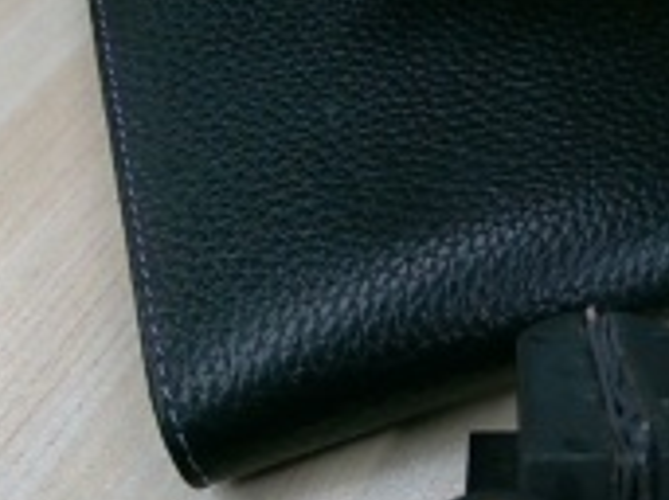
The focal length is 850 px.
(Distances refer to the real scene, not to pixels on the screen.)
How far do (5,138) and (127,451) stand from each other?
2.64 inches

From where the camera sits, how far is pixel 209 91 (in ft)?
0.460

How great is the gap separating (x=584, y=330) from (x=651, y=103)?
0.045 m

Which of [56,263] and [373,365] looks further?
[56,263]

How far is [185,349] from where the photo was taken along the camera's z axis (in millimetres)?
114

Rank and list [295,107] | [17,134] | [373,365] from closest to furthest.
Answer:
[373,365] < [295,107] < [17,134]

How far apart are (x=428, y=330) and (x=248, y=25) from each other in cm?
6.5

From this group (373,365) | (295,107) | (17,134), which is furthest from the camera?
(17,134)

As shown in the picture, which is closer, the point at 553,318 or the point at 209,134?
the point at 553,318

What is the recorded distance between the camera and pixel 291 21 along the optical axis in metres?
0.146

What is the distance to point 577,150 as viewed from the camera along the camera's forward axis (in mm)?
120

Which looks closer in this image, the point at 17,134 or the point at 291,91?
the point at 291,91

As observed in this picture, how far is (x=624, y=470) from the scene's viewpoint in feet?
0.224

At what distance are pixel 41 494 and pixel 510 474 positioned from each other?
0.240ft

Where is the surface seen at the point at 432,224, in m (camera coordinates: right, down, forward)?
(0.014, -0.003, 0.117)

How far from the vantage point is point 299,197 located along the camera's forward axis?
0.125m

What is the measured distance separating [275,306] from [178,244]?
0.72 inches

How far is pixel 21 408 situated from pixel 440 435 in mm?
62

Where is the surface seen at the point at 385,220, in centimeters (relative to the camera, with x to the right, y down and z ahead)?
(0.7, -0.4, 11.9)

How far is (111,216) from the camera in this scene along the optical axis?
5.97 inches

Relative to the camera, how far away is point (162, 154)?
134 mm

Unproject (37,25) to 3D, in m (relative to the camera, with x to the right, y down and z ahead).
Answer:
(-0.054, -0.042, 0.181)

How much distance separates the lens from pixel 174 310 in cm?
11.8
